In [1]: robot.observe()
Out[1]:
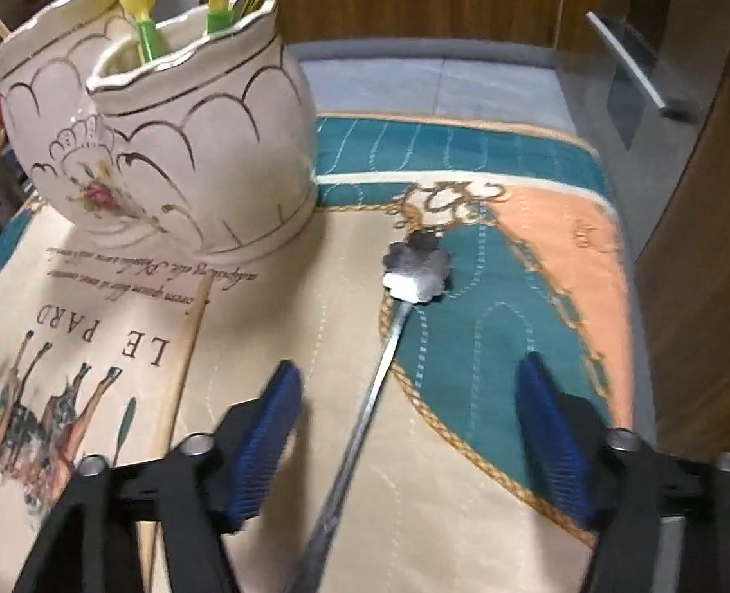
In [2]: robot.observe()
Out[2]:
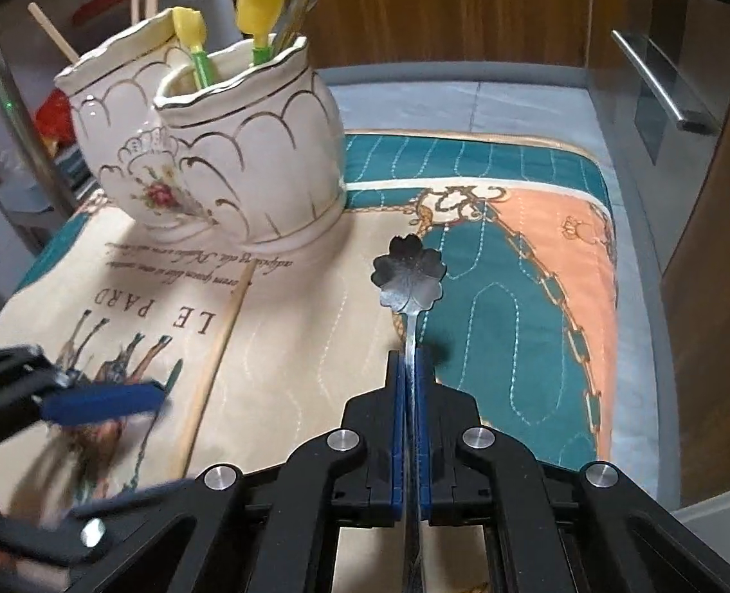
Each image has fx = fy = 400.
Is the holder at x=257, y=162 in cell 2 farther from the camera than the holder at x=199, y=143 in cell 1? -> yes
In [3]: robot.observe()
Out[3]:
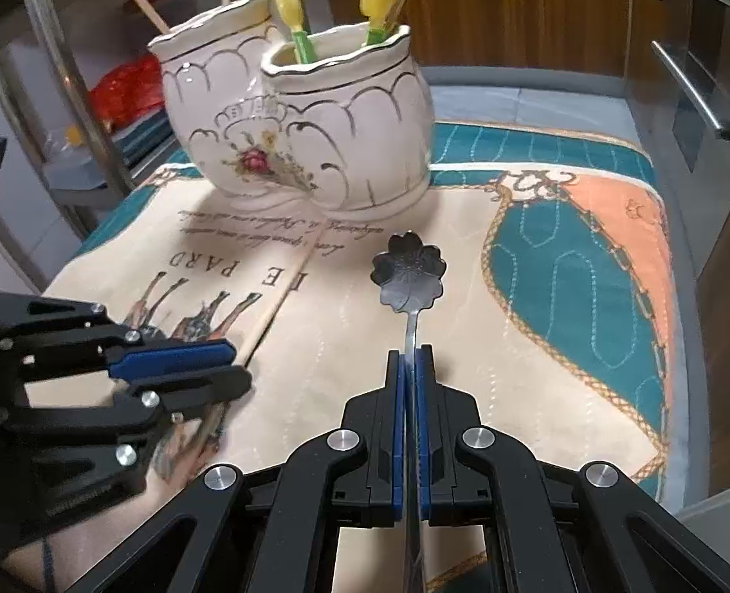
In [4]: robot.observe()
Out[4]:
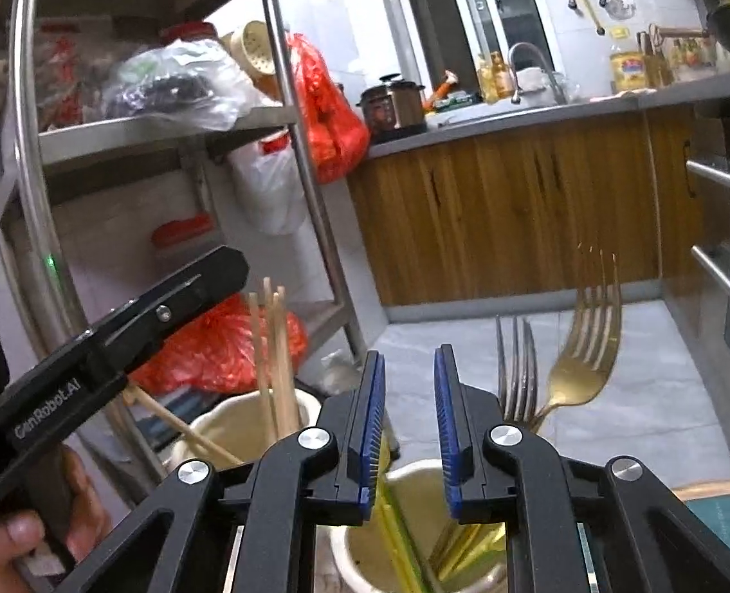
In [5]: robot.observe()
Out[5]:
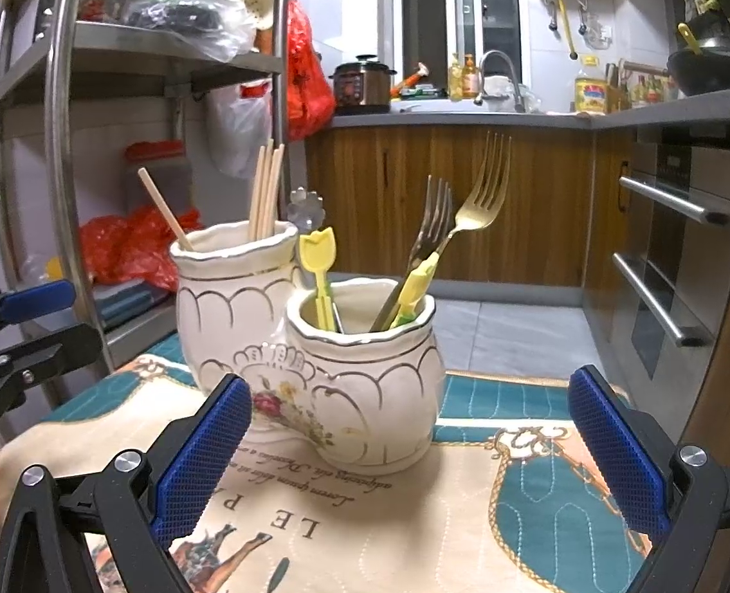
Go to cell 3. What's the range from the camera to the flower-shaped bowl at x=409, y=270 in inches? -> 5.5in
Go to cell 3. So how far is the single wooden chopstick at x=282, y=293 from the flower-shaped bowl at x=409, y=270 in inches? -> 3.5in
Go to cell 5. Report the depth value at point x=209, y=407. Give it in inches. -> 3.7in
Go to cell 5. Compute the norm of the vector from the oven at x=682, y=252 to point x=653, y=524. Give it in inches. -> 29.0in
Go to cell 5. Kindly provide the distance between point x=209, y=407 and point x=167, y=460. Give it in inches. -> 0.9in
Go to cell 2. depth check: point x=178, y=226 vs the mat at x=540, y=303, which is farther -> point x=178, y=226
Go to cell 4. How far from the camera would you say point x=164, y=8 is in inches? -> 26.4in
